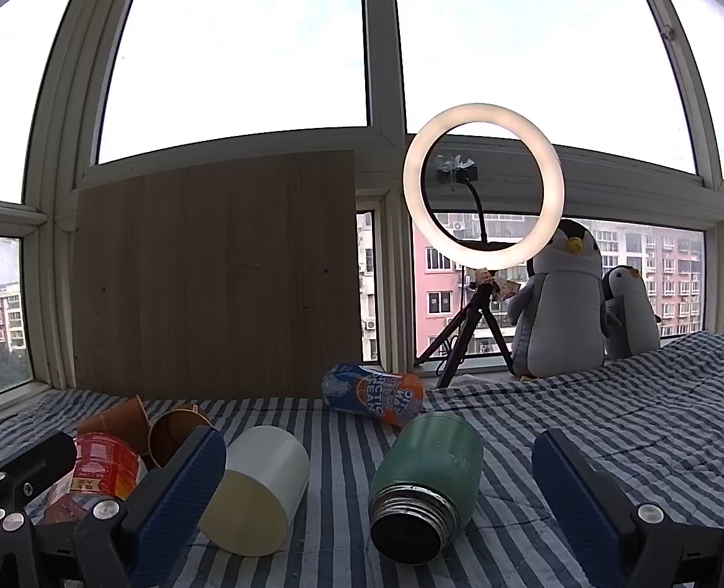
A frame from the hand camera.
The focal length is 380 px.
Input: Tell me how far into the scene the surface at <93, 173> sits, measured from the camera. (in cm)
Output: 62.7
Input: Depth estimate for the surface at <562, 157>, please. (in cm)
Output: 67.8
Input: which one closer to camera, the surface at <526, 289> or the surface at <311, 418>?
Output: surface at <311, 418>
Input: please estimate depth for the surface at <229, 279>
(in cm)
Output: 59.1
